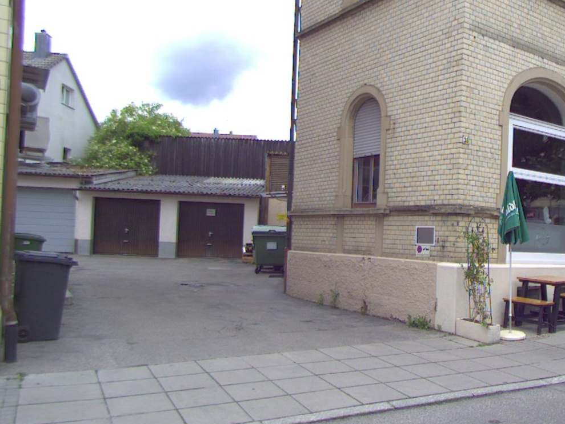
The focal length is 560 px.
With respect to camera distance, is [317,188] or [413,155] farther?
[317,188]

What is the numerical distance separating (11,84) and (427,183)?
5683mm

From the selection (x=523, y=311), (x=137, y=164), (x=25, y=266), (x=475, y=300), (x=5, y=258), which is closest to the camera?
(x=5, y=258)

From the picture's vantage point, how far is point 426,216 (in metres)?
8.77

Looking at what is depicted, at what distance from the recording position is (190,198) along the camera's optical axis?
2291 centimetres

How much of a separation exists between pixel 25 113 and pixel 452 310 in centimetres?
710

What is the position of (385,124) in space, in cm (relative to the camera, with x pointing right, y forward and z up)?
(185, 987, 149)

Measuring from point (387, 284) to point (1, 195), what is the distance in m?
5.74

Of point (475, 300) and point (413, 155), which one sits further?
point (413, 155)

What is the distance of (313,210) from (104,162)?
1895cm

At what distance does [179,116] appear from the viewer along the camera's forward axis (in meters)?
31.9

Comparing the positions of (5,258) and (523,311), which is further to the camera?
(523,311)

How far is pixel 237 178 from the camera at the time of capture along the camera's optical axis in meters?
27.0

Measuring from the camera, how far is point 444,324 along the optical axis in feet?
26.7

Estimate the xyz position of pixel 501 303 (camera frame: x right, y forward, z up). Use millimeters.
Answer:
(3506, 8592, -1415)

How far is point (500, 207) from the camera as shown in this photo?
7536mm

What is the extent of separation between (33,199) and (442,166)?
19465 mm

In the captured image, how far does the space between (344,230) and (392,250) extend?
4.66 feet

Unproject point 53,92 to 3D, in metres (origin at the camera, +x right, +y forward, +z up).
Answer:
(-10.77, 29.22, 5.49)

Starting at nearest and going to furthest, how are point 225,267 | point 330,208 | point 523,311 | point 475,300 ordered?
1. point 475,300
2. point 523,311
3. point 330,208
4. point 225,267

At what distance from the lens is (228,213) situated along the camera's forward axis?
22795 mm

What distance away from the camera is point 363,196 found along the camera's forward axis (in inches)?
438

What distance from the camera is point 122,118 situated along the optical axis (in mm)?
30497
